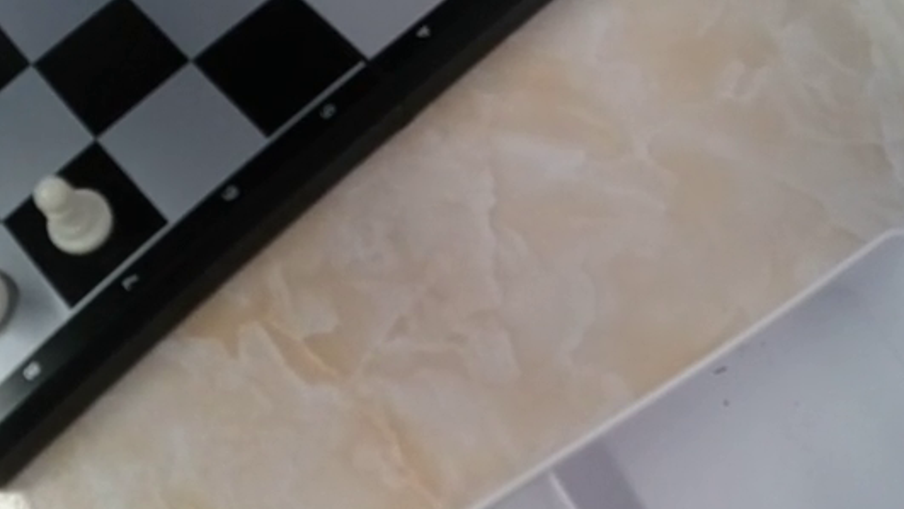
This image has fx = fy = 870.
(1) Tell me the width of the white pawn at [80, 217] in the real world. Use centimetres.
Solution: Edge to edge, the white pawn at [80, 217] spans 1.5 centimetres.
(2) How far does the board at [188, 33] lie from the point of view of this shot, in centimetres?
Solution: The z-distance from the camera to the board at [188, 33] is 21.8 centimetres.
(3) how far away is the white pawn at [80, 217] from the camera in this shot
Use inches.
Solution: The camera sees the white pawn at [80, 217] at a depth of 7.6 inches.
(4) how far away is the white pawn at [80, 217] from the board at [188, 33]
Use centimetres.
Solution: From the board at [188, 33] to the white pawn at [80, 217] it is 5.8 centimetres.
